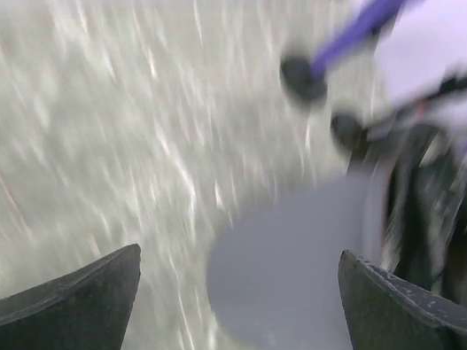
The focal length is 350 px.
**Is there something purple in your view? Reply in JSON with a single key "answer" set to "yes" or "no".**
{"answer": "yes"}

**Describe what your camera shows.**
A blurry view past two dark gripper fingers shows a pale grey, streaked floor, a flat grey panel-like object, a crumpled-looking black item on the right, and a purple bar with a dark end at the top.

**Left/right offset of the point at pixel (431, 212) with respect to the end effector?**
Looks like 13.7 cm to the right.

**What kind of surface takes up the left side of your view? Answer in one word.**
Floor

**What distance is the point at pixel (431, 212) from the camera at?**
Roughly 25.5 cm.

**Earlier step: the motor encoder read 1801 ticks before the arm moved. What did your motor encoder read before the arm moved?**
1801 ticks

